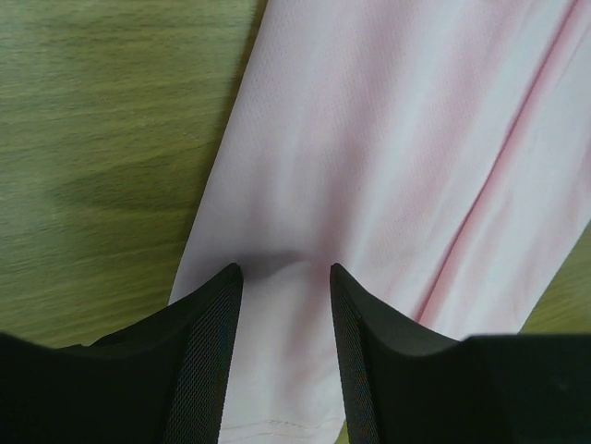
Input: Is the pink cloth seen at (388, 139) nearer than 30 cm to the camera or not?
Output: Yes.
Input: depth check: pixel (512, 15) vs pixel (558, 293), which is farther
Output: Of pixel (512, 15) and pixel (558, 293), the more distant from the viewpoint is pixel (558, 293).
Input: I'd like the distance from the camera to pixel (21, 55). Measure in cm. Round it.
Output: Along the camera's viewing axis, pixel (21, 55) is 10 cm out.
